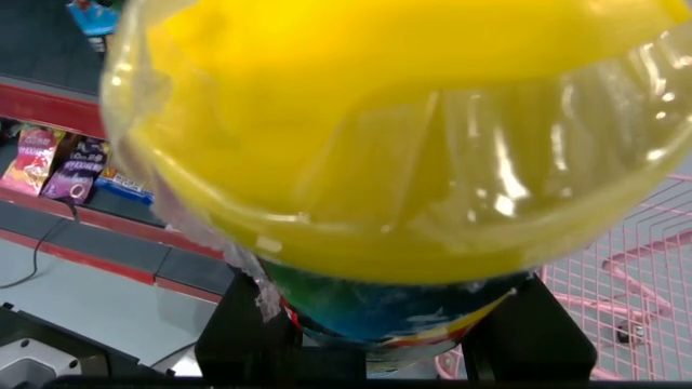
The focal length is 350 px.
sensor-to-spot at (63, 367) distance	349 mm
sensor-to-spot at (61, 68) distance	418 mm
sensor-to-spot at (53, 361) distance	351 mm
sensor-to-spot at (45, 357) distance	352 mm
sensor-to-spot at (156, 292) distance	1228 mm
